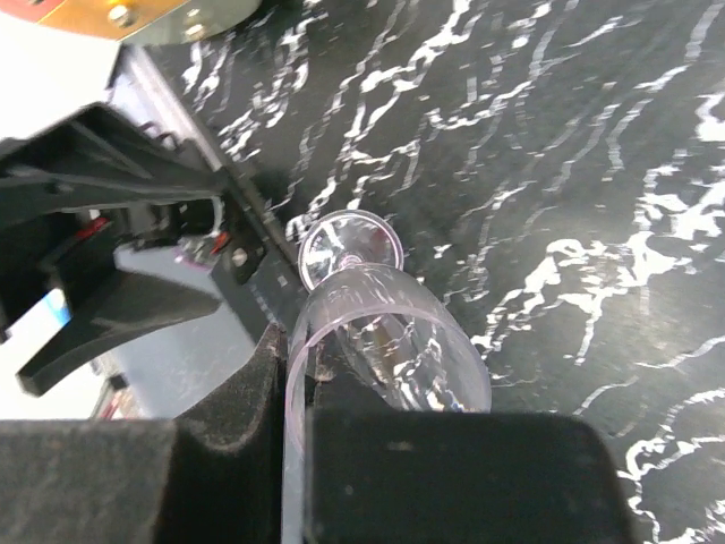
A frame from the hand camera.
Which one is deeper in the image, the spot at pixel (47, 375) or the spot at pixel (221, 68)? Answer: The spot at pixel (221, 68)
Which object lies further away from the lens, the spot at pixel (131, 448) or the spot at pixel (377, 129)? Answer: The spot at pixel (377, 129)
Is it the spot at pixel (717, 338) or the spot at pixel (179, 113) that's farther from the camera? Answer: The spot at pixel (179, 113)
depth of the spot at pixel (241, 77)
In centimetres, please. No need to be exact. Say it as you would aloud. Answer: Fifty-four centimetres
